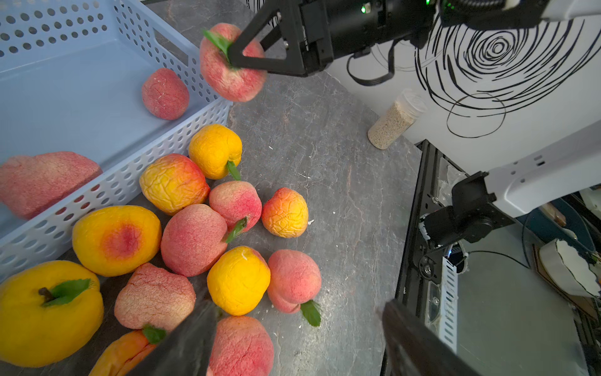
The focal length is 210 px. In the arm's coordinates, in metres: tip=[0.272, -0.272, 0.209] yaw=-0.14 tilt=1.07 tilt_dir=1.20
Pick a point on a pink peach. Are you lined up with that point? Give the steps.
Pink peach: pixel (242, 347)
Spot straight below the gripper: (242, 320)
Offset right in the image: about 0.000 m
Offset up in the image: about -0.020 m
Image right, in the arm's axes = (cos(yaw), sin(yaw)) = (cos(-0.14), sin(-0.14)) = (0.990, -0.140)
Image up, in the arm's axes = (-sin(yaw), cos(yaw)) = (0.140, 0.990)
Move = offset right * image right + offset up * image up = 0.000 * (0.990, -0.140) + (-0.020) * (0.140, 0.990) = (-0.003, -0.020) m
New position = tip + move = (0.272, -0.272) + (-0.003, -0.020) = (0.269, -0.292) m
Distance to move = sqrt((-0.003)^2 + (-0.020)^2) = 0.02022 m
Lined up (within 0.02 m)? 0.02022 >= 0.02, so no
